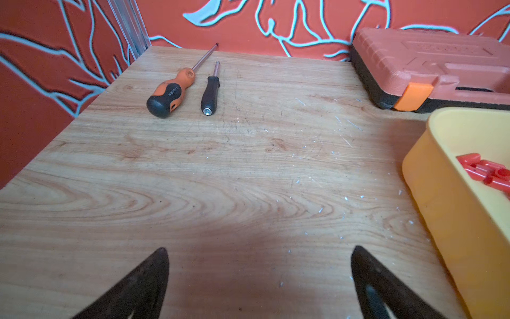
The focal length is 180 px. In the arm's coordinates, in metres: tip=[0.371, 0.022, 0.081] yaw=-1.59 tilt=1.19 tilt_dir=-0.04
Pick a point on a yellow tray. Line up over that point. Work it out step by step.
Yellow tray: at (441, 221)
Going straight down, the gripper lands at: (255, 279)
Offset right in the image ≈ 0.159 m
Offset up in the image ≈ 0.035 m
Image right, in the arm's axes = (cos(yaw), sin(yaw)) = (cos(-1.59), sin(-1.59)) = (-0.019, -1.000)
Image up, in the arm's axes = (-sin(yaw), cos(yaw)) = (1.000, -0.019)
Move = offset right · image right + offset up · image up = 0.159 · (-0.019, -1.000) + 0.035 · (1.000, -0.019) = (0.032, -0.160) m
Target = tip + move = (0.371, 0.022) + (0.032, -0.160) = (0.403, -0.138) m
Distance to move = √(0.032² + (-0.160)²) = 0.163 m
Lined up already (within 0.02 m)? 0.163 ≥ 0.02, so no
